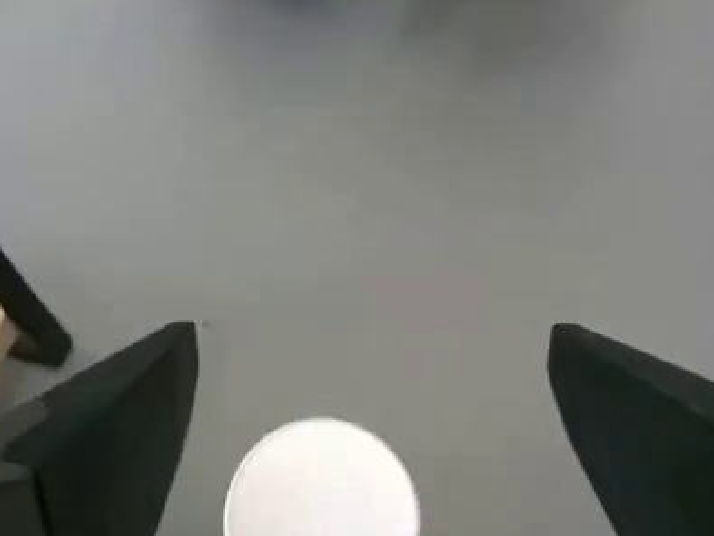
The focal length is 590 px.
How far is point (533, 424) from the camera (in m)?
0.212
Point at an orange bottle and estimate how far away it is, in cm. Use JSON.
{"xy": [322, 495], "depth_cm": 13.7}
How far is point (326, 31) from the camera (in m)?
0.322
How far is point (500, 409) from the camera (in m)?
0.214
